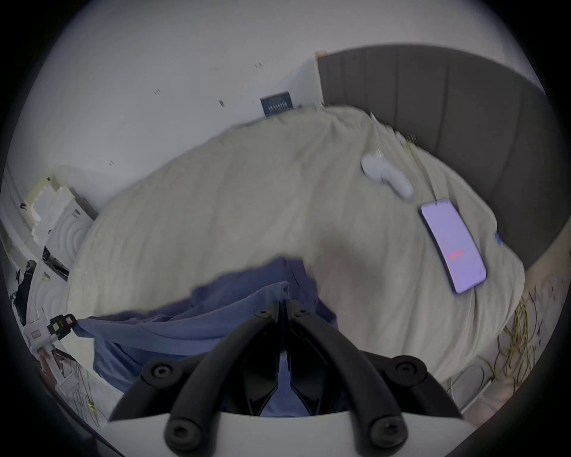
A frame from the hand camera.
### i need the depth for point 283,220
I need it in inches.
~11.3 inches.

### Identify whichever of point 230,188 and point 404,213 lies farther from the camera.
Point 230,188.

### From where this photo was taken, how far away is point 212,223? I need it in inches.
~12.9 inches.

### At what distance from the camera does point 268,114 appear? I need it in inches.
~34.5 inches.

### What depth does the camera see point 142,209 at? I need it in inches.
~19.6 inches.

